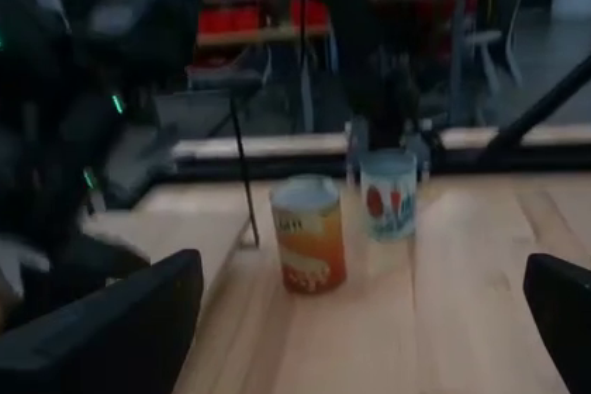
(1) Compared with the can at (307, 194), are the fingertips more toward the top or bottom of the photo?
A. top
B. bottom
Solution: B.
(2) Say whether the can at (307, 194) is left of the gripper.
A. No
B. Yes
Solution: B.
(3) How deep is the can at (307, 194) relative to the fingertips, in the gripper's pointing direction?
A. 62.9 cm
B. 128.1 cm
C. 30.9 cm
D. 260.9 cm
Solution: C.
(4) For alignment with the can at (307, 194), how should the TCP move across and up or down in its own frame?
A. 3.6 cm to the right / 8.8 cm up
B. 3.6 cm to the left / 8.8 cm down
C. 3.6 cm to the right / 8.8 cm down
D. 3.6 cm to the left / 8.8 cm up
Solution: B.
